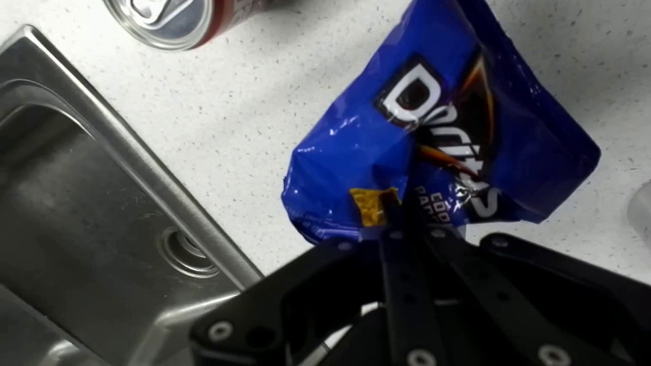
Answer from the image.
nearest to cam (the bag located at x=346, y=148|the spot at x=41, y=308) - the bag located at x=346, y=148
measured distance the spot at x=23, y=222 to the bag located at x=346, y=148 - 689 mm
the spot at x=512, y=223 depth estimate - 317 mm
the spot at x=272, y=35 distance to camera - 267 mm
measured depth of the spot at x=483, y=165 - 141 mm
